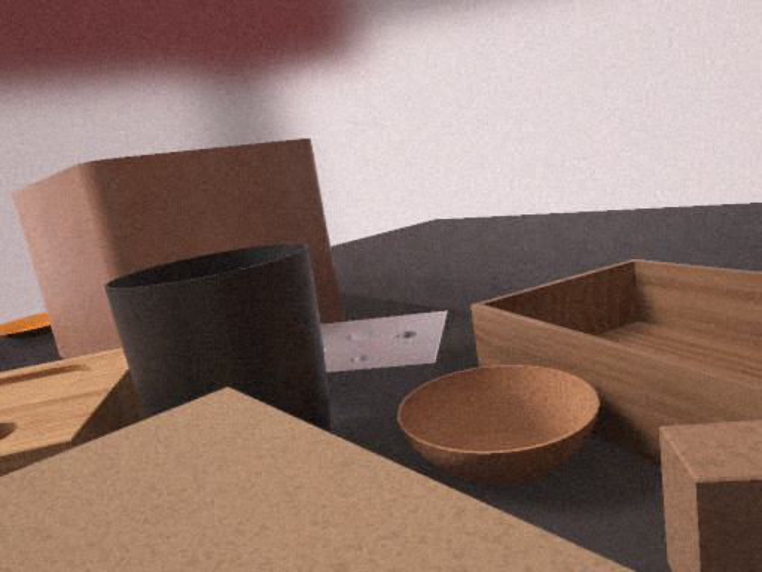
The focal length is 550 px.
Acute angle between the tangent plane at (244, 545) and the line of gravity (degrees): 90
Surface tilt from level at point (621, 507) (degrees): 0
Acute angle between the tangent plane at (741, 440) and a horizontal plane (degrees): 0
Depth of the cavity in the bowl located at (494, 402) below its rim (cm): 2.9
